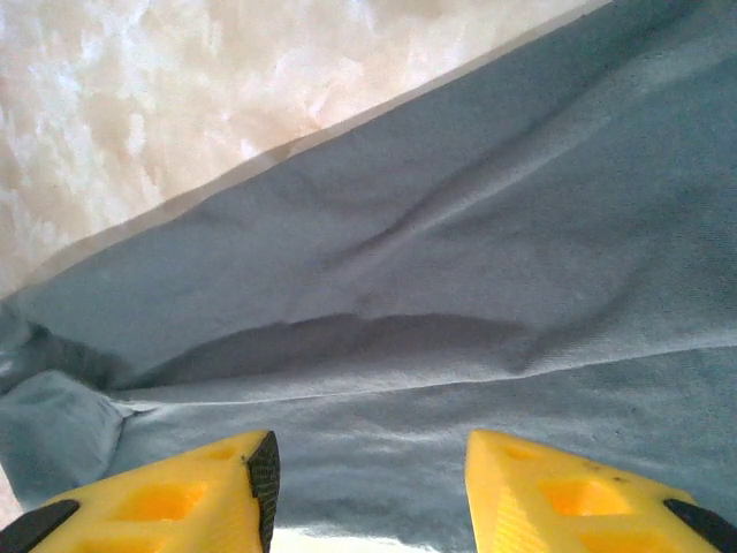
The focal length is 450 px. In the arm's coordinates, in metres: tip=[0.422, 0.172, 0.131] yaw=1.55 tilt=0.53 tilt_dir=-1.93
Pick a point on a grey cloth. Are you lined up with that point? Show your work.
Grey cloth: at (504, 256)
Going straight down, the gripper lands at: (501, 296)
Gap right in the image ≈ 0.000 m
Gap up in the image ≈ 0.018 m
Image right, in the arm's axes = (cos(yaw), sin(yaw)) = (cos(1.55), sin(1.55)) = (0.021, 1.000)
Image up, in the arm's axes = (-sin(yaw), cos(yaw)) = (-1.000, 0.021)
Move = gap right · image right + gap up · image up = 0.000 · (0.021, 1.000) + 0.018 · (-1.000, 0.021) = (-0.018, 0.000) m
New position = tip + move = (0.422, 0.172) + (-0.018, 0.000) = (0.404, 0.172) m
Distance to move = √((-0.018)² + 0.000²) = 0.018 m
Lined up (within 0.02 m)? 0.018 < 0.02, so yes
